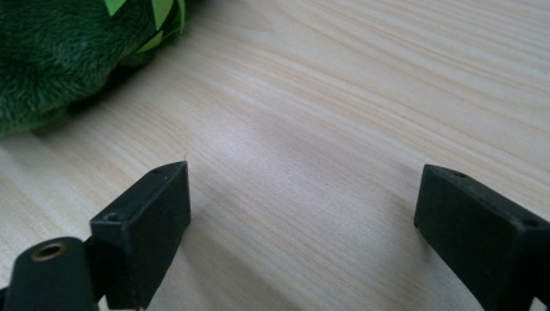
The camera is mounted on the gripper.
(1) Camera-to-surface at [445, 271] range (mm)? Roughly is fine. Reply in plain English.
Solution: I'd say 95 mm.
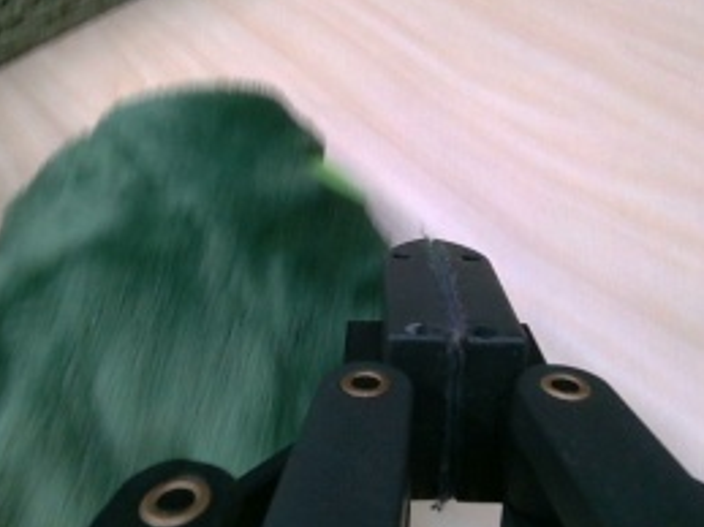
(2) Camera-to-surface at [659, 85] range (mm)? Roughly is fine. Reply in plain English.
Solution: I'd say 237 mm.
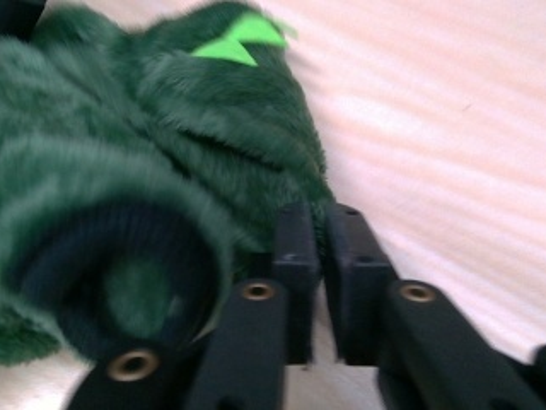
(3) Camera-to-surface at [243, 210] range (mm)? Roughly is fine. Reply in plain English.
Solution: I'd say 98 mm.
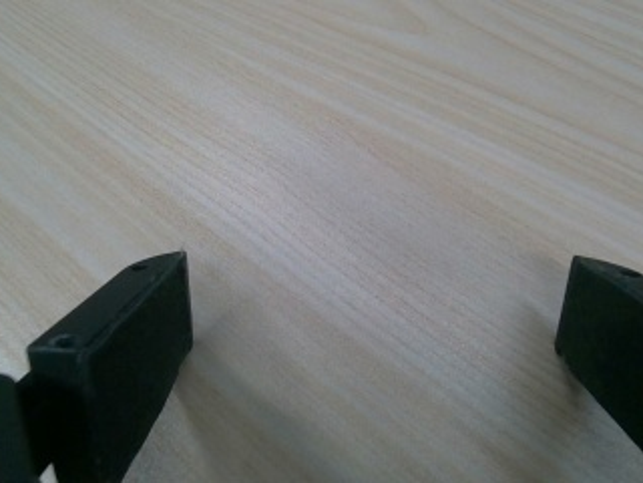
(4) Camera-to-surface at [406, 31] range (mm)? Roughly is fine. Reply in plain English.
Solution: I'd say 154 mm.
